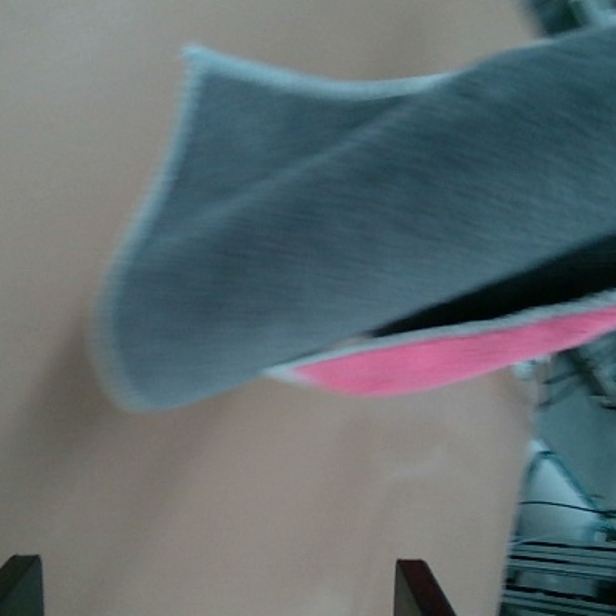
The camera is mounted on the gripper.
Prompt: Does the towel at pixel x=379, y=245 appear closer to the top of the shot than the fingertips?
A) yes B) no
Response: A)

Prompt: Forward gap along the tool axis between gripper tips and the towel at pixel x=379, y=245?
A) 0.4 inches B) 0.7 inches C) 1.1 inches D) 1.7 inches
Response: C)

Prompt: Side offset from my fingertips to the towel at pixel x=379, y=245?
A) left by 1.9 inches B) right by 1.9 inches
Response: B)

